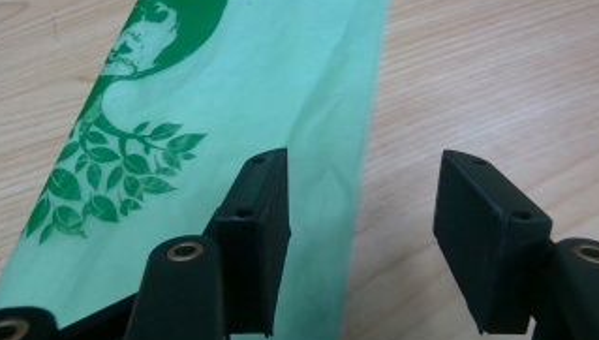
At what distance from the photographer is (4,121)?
0.16m

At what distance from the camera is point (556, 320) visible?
0.06 metres

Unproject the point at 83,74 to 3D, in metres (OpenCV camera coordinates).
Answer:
(-0.082, -0.037, 0.162)

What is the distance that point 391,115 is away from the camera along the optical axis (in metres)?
0.14

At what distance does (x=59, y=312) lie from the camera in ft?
0.39

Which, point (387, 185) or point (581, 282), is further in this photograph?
point (387, 185)

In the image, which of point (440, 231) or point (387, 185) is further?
point (387, 185)

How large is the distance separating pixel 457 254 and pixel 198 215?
76 mm

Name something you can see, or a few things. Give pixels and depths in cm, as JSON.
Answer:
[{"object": "bag", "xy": [211, 87], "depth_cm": 15.2}]

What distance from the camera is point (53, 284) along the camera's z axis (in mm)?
126

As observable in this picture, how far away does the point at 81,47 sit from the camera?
16.8cm

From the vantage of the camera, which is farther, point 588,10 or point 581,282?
point 588,10

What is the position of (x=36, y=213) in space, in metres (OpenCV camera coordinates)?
(-0.085, 0.014, 0.138)

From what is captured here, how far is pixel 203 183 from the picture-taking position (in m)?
0.14

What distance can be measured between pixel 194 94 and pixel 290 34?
0.04m

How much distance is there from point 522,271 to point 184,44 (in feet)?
0.47

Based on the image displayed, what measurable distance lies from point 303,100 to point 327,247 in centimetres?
5.4

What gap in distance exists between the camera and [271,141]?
0.458 ft
